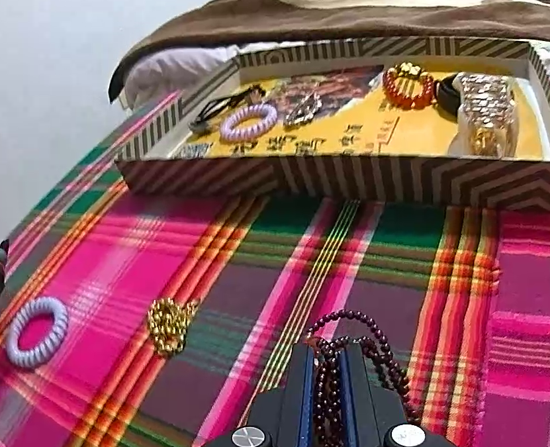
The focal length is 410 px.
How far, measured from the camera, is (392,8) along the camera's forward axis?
79.5cm

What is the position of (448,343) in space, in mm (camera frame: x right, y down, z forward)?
(72, 50, 155)

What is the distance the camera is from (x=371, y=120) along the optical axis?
0.309 meters

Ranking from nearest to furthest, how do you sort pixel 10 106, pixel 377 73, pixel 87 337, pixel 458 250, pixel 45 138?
pixel 458 250 < pixel 87 337 < pixel 377 73 < pixel 10 106 < pixel 45 138

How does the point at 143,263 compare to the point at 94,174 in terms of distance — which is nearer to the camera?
the point at 143,263

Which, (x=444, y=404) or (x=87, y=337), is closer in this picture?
(x=444, y=404)

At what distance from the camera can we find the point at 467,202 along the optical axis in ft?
0.691

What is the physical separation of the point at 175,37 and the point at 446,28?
56.4 centimetres

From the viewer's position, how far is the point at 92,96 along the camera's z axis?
1440 mm

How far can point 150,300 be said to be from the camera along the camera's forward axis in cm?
22.6

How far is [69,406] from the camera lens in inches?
7.13

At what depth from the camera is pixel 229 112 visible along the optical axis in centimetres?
39.6

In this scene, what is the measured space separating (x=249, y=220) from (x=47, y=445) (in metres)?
0.180

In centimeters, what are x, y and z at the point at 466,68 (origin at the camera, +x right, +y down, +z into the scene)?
(18.5, -15.9, 35.4)

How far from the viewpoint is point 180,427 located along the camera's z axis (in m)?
0.159

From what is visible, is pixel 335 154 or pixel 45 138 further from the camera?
pixel 45 138

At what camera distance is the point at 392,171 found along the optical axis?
0.713ft

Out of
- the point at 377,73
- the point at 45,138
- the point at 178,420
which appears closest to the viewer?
the point at 178,420

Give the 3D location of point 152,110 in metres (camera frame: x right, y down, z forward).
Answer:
(-0.158, -0.145, 0.493)

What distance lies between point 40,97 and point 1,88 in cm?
16.7

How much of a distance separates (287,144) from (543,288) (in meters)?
0.212

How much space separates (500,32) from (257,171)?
0.581 metres

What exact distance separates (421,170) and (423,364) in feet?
0.346
